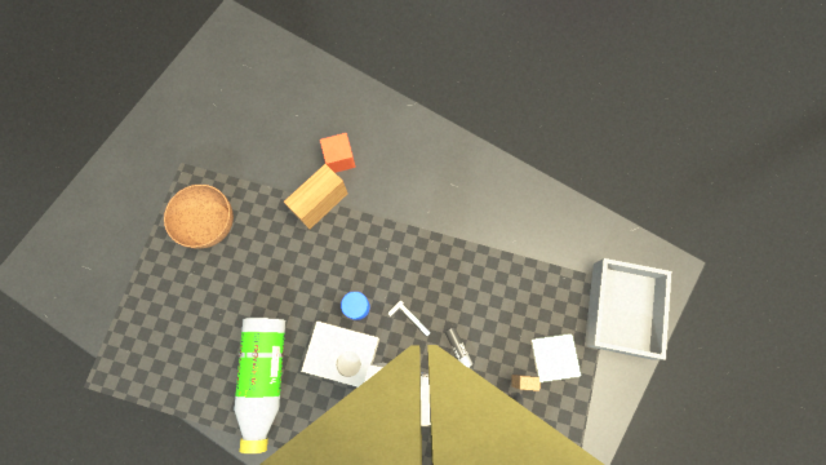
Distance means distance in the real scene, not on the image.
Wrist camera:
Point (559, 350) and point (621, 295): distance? 110 millimetres
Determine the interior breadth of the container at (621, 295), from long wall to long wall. 73 millimetres
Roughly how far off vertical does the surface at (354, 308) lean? 90°
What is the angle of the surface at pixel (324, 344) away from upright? 90°
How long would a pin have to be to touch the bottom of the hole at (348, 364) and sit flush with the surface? 13 millimetres
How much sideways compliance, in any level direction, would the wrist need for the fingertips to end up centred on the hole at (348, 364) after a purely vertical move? 80 millimetres
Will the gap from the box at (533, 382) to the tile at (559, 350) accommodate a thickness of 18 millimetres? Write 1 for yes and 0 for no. 0
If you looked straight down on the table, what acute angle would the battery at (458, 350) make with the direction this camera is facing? 25°
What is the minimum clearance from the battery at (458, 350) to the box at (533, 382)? 50 millimetres
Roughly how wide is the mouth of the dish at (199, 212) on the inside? 79 millimetres
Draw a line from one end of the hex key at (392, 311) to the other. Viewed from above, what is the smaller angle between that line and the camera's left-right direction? 46°
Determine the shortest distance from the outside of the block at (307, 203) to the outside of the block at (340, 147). 7 millimetres
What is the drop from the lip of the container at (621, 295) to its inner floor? 30 millimetres
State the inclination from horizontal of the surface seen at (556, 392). 0°
